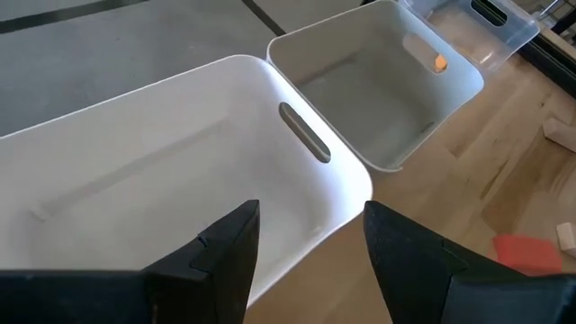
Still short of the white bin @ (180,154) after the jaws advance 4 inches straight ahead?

Yes

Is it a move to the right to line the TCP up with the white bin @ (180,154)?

No

